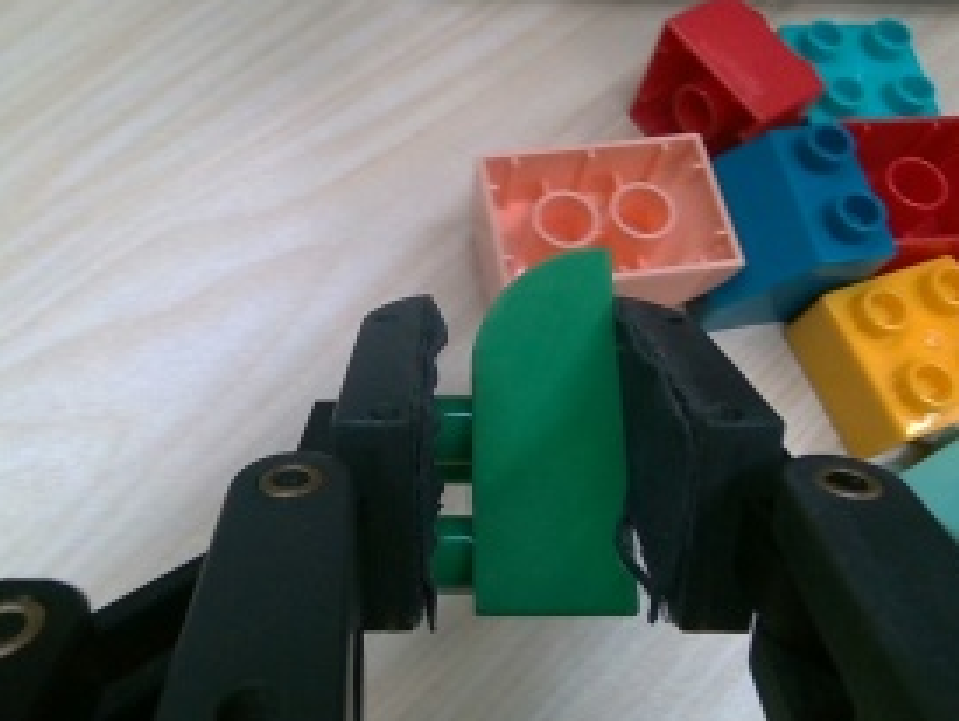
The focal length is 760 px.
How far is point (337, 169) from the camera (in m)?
0.181
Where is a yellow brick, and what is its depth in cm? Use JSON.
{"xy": [911, 355], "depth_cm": 14.7}
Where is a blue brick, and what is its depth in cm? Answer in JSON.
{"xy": [806, 222], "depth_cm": 14.7}
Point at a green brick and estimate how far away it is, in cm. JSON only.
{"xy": [554, 439], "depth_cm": 9.6}
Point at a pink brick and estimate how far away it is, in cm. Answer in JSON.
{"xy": [610, 222], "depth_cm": 15.4}
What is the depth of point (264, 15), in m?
0.199
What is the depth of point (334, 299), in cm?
16.7
